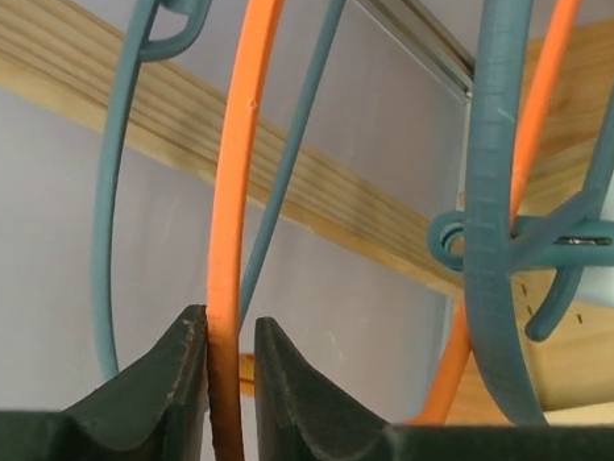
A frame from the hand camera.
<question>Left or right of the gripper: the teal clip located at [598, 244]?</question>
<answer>Right</answer>
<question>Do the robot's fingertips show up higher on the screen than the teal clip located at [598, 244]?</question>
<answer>No</answer>
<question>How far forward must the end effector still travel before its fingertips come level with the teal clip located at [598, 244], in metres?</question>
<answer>0.025 metres</answer>
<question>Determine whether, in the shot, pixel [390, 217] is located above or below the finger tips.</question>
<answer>Above</answer>
